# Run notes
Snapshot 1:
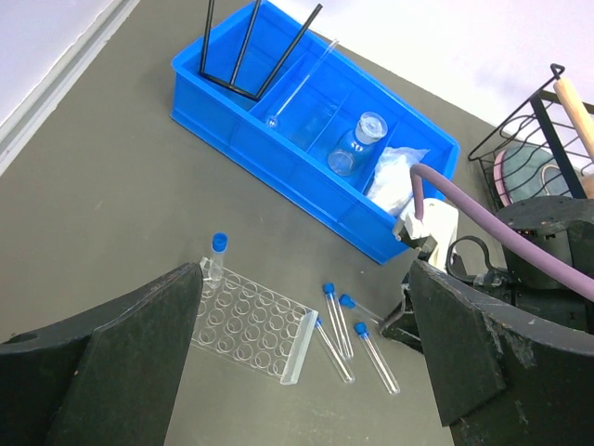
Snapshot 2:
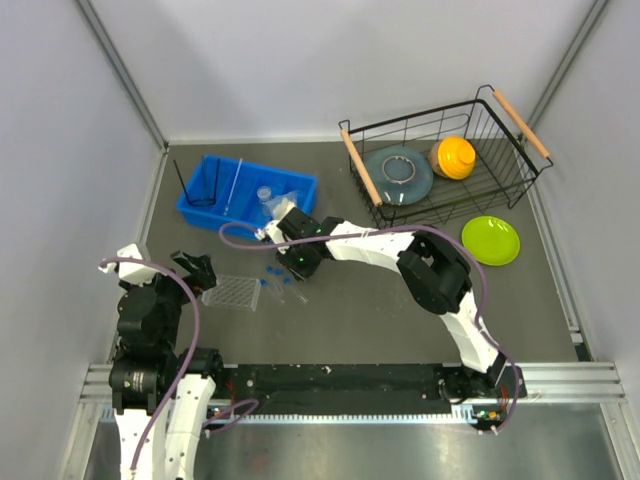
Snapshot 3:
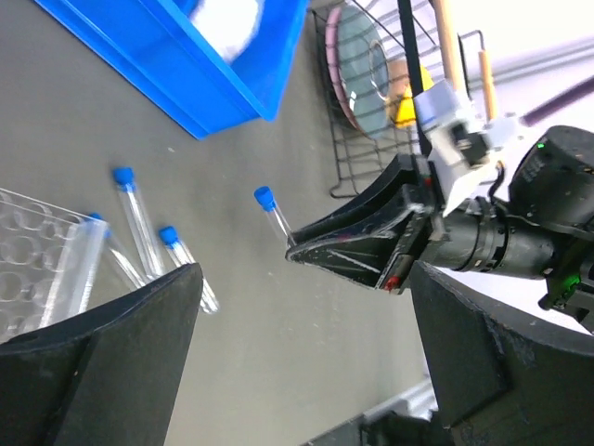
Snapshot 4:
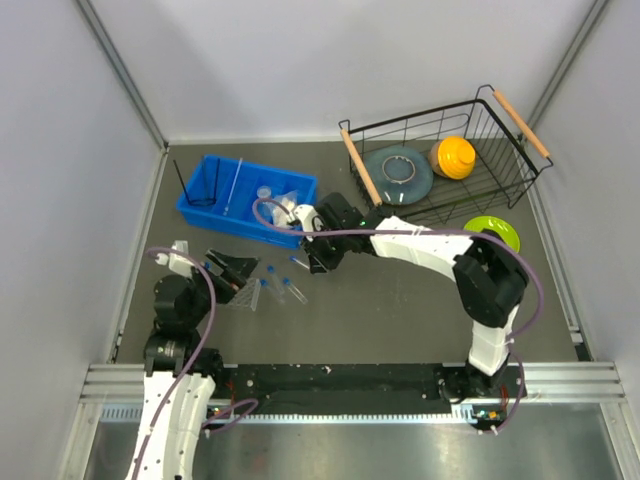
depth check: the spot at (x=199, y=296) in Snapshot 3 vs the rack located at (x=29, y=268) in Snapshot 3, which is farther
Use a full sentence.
From the camera's viewpoint, the farther of the spot at (x=199, y=296) in Snapshot 3 and the rack located at (x=29, y=268) in Snapshot 3 is the rack located at (x=29, y=268) in Snapshot 3.
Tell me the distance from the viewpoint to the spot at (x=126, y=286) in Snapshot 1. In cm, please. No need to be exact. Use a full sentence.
Measured from the camera, the spot at (x=126, y=286) in Snapshot 1 is 35 cm away.
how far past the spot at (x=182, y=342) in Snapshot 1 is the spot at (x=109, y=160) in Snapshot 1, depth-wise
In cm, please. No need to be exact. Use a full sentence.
Relative to the camera, the spot at (x=109, y=160) in Snapshot 1 is deeper than the spot at (x=182, y=342) in Snapshot 1 by 28 cm.
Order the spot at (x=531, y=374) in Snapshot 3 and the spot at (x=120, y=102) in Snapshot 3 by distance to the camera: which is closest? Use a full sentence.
Comparing the spot at (x=531, y=374) in Snapshot 3 and the spot at (x=120, y=102) in Snapshot 3, the smaller distance from the camera belongs to the spot at (x=531, y=374) in Snapshot 3.
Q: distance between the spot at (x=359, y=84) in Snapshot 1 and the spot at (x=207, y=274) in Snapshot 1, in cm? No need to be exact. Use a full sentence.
The direct distance between the spot at (x=359, y=84) in Snapshot 1 and the spot at (x=207, y=274) in Snapshot 1 works out to 33 cm.
